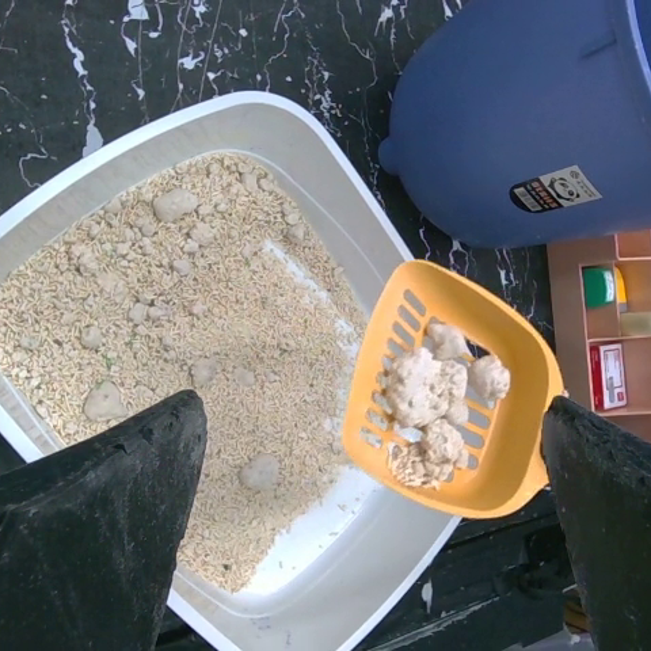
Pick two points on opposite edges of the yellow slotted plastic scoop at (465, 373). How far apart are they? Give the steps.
True size ≈ 10.2 cm
Edge pixels: (426, 504), (490, 293)
Apparent size = sqrt((490 - 426)^2 + (504 - 293)^2) = 220 px
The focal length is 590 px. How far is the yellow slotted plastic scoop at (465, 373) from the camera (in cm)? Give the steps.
Distance = focal length * true size / apparent size = 590 * 10.2 / 220 = 27.4 cm
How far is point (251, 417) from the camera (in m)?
0.440
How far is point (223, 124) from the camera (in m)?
0.395
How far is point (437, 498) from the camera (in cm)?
26.5
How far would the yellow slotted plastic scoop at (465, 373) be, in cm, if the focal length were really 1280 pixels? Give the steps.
Distance = focal length * true size / apparent size = 1280 * 10.2 / 220 = 59.3 cm
